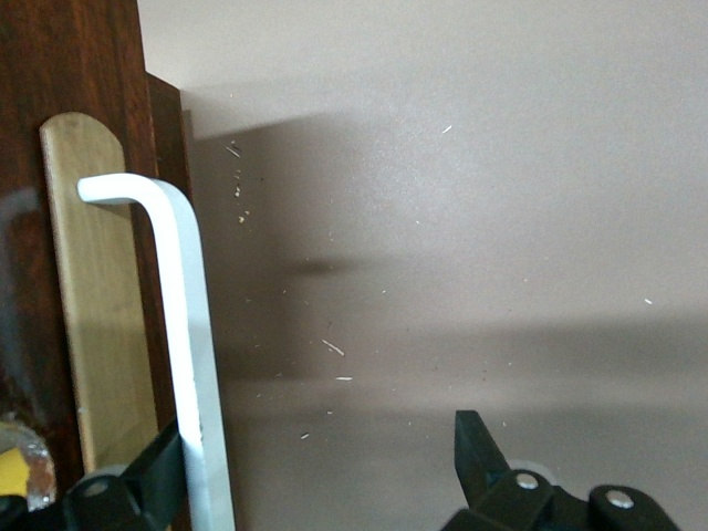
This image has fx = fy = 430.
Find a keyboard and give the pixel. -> I can't tell, because I don't see any keyboard.
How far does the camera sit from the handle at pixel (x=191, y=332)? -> 0.13 m.
